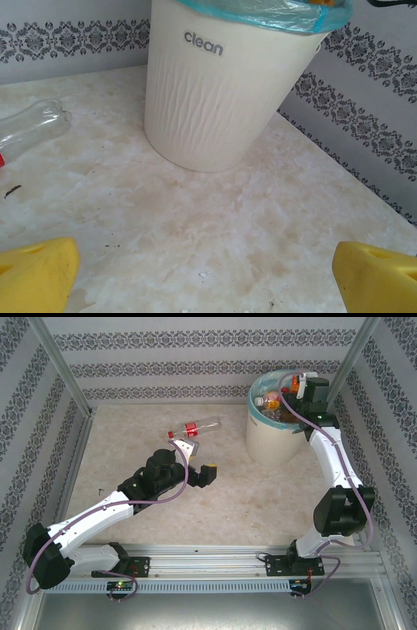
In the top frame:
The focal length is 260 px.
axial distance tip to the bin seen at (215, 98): 11.2in
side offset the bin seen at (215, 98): 0.5in to the right
